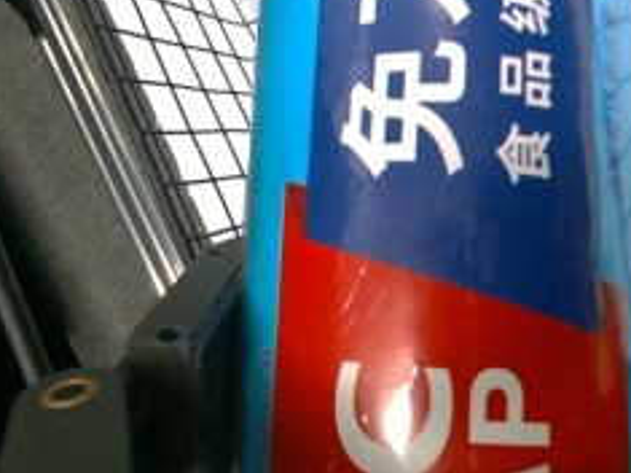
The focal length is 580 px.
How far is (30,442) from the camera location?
0.064 meters

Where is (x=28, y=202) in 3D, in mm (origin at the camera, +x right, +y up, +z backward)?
(-578, 68, -1253)

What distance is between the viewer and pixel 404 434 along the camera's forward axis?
0.059 m

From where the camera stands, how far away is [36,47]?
1.162m

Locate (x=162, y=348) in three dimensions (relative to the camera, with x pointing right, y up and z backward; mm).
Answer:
(-18, -14, -73)

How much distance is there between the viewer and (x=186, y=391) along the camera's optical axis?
0.244 ft

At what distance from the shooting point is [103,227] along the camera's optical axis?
1.157m

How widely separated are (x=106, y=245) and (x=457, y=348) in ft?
3.865

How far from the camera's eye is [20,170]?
1.249 metres

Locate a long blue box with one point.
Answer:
[457,240]

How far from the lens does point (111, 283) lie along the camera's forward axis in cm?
117.2

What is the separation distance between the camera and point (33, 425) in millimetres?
66
